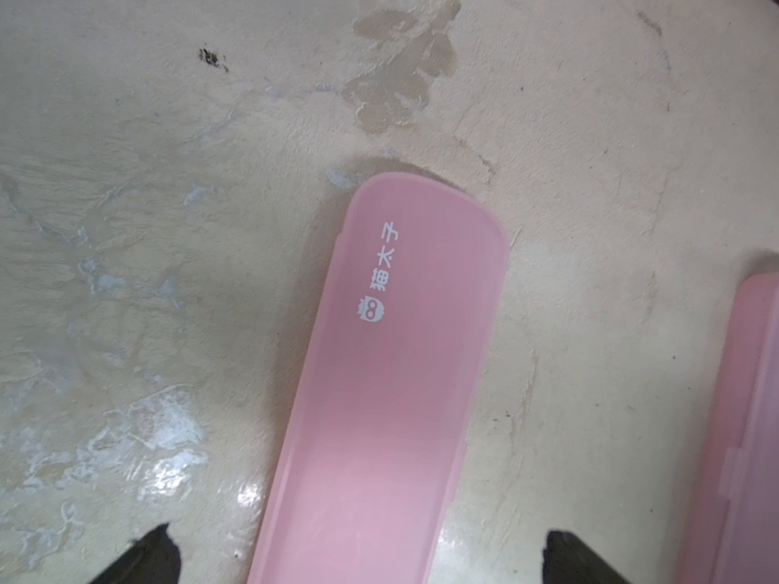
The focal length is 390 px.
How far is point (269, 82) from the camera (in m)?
0.16
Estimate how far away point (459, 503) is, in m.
0.18
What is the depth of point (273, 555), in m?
0.15
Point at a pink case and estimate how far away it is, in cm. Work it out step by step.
Position in the image: (399, 343)
Opposite edges: (290, 421), (460, 466)
Apparent span = √((460 - 290)² + (466 - 421)²) = 176 px
Physical span ≈ 7.5 cm
Depth = focal length · physical span / apparent span = 390 · 7.5 / 176 = 16.6 cm
